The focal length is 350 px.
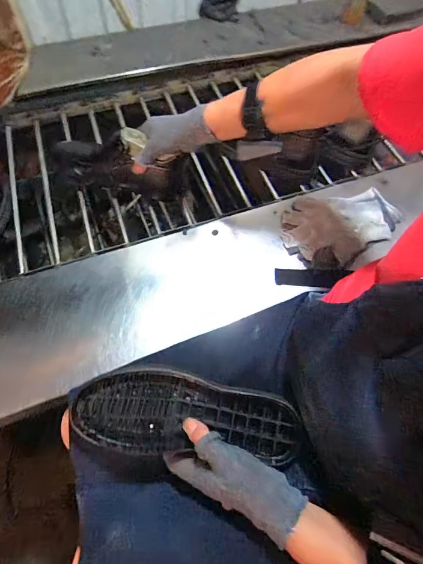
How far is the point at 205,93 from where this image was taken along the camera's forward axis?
91.4 centimetres

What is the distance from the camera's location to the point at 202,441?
41.0cm

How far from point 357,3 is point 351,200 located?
646 millimetres

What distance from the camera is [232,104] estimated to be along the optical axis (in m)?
0.530

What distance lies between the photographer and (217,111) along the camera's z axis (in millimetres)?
542

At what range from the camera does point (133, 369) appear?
1.530 ft

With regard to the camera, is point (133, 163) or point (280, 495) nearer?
point (280, 495)

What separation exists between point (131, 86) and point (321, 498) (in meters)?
0.923

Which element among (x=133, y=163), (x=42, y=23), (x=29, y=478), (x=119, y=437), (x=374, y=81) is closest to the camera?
(x=374, y=81)

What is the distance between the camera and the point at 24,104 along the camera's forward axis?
0.809 meters

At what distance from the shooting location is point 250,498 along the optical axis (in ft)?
1.226

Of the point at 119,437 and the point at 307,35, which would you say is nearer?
the point at 119,437

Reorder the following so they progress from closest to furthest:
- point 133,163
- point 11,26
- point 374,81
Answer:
point 11,26, point 374,81, point 133,163

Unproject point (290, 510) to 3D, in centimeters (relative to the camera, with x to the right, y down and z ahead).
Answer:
(8.2, 23.8, 36.4)

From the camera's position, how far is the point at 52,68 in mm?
848

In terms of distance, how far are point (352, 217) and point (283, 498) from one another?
484mm

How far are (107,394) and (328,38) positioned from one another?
3.489ft

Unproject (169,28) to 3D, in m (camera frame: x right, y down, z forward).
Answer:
(-0.114, -0.691, 0.953)

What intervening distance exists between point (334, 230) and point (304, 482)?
1.362 ft

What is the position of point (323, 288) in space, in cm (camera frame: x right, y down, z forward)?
(19.3, 1.1, 60.2)

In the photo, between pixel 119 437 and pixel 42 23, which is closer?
pixel 119 437

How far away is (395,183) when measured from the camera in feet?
2.275

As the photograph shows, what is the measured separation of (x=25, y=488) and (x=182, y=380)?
84.3cm
